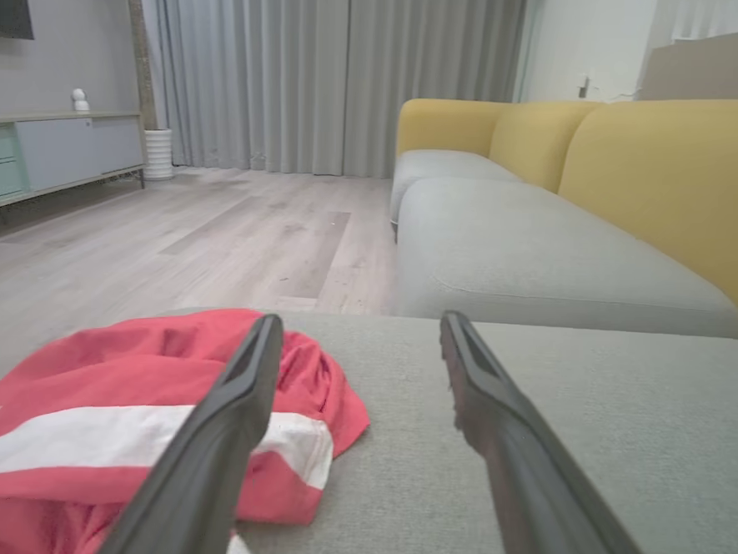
Query: From the camera's point of view, is the red garment at (100, 373) or point (245, 425) farther away?
Result: the red garment at (100, 373)
Query: between point (576, 73) and point (384, 412) which is further from camera
Result: point (576, 73)
Query: What is the distance between the red garment at (100, 373) and point (193, 289), measured point to point? A rough figure will do.
Result: 1.2m
Query: Pick the nearer of point (137, 195) and point (342, 67).
Result: point (137, 195)
Query: Does the camera see point (202, 48) from a shorter distance than point (193, 289)? True or false?
Result: false
Query: How far does point (342, 67) sit from point (137, 195)? A rough figure will do.
Result: 2.0m
